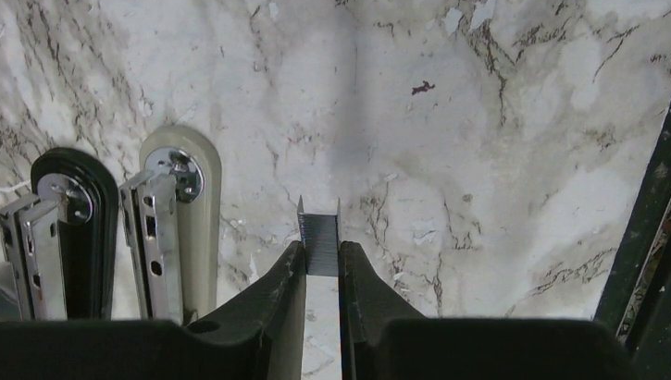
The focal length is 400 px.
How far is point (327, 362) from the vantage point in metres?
0.24

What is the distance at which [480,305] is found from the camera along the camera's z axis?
7.97 inches

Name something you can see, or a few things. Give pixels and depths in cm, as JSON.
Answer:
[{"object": "black bar", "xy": [66, 227], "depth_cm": 20.3}, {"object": "silver channel", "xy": [171, 223], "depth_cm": 17.8}]

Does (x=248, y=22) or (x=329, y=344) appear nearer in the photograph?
(x=248, y=22)

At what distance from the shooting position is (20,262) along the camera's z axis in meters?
0.19

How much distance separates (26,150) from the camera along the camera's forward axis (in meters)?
0.20

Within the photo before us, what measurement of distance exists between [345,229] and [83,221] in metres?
0.13

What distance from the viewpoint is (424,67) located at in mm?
155

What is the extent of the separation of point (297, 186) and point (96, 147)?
0.10m

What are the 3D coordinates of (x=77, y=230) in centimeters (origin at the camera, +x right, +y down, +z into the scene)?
(-13.1, 2.1, 20.4)

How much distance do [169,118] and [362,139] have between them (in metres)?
0.09

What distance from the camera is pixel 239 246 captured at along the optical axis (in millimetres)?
209

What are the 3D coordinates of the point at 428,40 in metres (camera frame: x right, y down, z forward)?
(0.035, -0.056, 0.151)

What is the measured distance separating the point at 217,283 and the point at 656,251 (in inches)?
8.61

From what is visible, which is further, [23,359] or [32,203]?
[32,203]

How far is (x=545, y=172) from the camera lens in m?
0.17

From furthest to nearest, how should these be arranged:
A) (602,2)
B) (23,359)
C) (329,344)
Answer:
(329,344)
(602,2)
(23,359)

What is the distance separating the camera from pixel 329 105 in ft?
0.55
